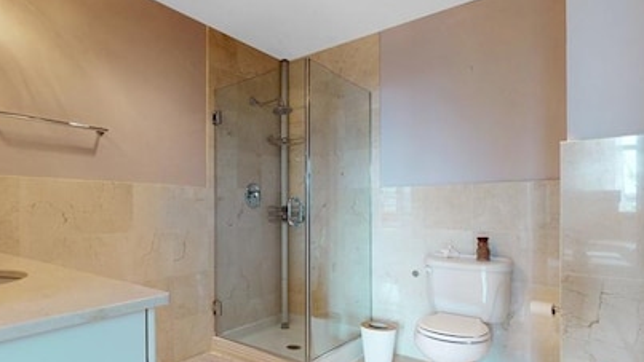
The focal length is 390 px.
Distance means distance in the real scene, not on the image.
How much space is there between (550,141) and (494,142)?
0.26 m

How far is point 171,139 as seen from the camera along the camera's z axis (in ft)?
7.62

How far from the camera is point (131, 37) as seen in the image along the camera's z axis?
83.4 inches

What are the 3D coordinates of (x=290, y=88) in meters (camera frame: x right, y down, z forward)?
(-0.29, -0.72, 3.11)

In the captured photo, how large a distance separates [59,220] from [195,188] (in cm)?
89

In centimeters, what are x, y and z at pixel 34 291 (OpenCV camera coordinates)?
(-57, 22, 67)

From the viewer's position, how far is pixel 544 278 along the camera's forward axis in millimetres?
2267

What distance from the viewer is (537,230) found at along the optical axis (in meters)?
2.30

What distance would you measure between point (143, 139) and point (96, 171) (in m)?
0.35

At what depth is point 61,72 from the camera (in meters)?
1.77

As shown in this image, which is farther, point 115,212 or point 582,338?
point 115,212

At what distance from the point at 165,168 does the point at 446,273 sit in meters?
1.76

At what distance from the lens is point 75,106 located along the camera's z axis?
1.82 metres

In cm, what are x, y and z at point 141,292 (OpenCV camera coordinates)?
(-36, 22, 69)

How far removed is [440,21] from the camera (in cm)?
263

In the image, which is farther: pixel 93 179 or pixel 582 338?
pixel 93 179

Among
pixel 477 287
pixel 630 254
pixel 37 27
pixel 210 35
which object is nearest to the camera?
pixel 630 254

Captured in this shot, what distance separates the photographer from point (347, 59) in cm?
296

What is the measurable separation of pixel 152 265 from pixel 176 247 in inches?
7.9

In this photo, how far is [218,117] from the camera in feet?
8.70

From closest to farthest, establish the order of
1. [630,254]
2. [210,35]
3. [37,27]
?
[630,254] < [37,27] < [210,35]

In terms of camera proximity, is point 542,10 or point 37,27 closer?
point 37,27

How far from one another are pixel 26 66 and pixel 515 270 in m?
2.72
